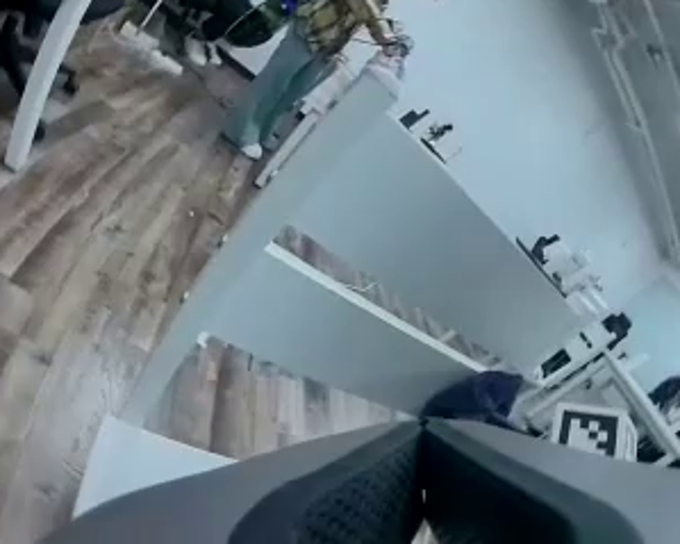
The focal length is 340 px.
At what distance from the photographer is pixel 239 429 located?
0.903 meters

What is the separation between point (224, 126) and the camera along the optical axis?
199.2 cm

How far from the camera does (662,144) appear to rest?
290.5 cm

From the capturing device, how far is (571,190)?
3.727 metres

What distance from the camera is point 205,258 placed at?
124.2 centimetres

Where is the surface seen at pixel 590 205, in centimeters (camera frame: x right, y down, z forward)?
(342.4, -92.4, 388.2)

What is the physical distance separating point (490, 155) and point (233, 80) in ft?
8.897

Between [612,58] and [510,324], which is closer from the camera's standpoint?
[510,324]

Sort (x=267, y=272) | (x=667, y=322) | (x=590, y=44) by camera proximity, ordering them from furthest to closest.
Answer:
(x=667, y=322), (x=590, y=44), (x=267, y=272)

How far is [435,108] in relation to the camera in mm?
3133

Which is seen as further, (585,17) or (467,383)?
(585,17)

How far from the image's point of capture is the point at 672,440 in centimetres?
127.3

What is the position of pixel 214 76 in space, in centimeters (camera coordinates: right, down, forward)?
(-102.7, -149.6, 247.8)

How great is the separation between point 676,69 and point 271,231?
4.727m

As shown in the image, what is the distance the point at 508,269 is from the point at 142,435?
0.420 m

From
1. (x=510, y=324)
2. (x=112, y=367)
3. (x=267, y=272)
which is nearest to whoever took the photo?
(x=267, y=272)

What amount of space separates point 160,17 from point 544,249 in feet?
14.368

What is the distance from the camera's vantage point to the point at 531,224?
13.199 feet

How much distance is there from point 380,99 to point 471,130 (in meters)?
3.647

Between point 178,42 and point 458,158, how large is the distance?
284.9 centimetres

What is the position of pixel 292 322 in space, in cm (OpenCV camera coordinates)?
(-4.0, 4.1, 28.6)

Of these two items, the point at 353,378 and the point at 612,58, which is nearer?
the point at 353,378

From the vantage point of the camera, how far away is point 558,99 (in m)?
3.026
